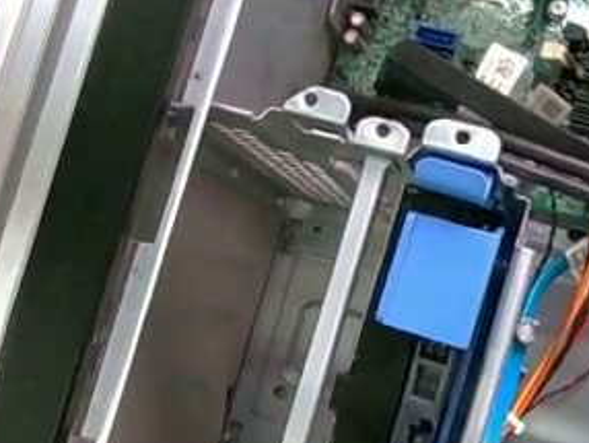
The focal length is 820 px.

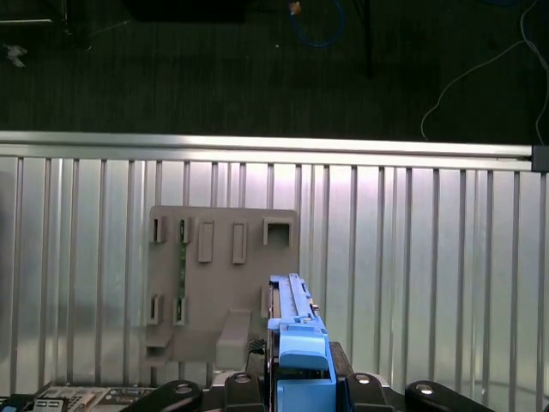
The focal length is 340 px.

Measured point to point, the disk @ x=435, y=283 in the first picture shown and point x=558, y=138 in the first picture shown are 9.5 cm apart.
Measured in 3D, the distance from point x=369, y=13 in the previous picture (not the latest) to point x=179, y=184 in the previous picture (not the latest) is 17.8 cm.
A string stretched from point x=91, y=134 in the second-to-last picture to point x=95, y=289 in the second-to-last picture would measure 3.4 cm.
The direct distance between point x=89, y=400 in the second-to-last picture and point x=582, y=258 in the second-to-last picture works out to 16.2 cm.
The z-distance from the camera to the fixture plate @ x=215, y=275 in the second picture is 47.0 cm.
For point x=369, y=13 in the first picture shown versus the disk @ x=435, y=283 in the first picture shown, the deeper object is point x=369, y=13 in the first picture shown.
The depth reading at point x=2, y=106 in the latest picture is 127.9 cm.
